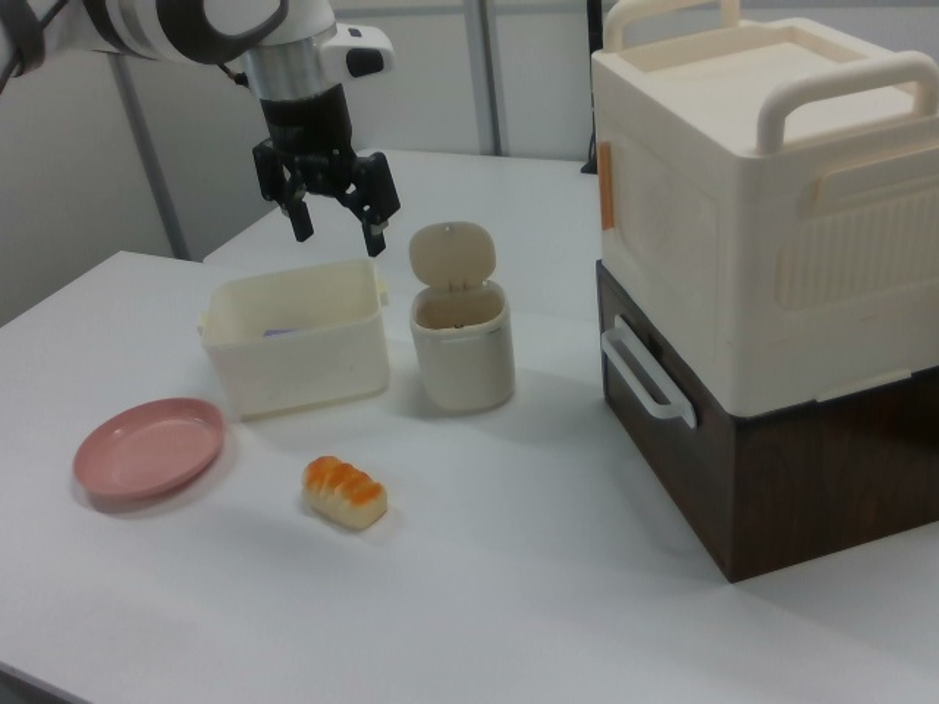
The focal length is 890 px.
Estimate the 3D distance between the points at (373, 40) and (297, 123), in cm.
9.8
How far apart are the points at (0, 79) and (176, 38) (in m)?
0.134
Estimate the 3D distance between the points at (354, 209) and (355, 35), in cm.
15.5
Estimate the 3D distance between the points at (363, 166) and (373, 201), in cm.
3.5
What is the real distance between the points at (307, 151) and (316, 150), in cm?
0.8
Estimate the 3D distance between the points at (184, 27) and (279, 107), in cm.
14.6
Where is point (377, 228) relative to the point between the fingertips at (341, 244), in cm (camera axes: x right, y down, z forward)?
4.2, -1.0, -4.7
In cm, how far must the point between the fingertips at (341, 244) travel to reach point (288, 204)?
6.4
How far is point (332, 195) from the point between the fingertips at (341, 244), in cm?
6.5
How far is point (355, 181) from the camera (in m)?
0.851
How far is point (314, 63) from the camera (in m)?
0.749
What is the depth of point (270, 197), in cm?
88.9
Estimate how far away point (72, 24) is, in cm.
69.1
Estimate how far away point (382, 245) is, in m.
0.863
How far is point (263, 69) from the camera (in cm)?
74.7
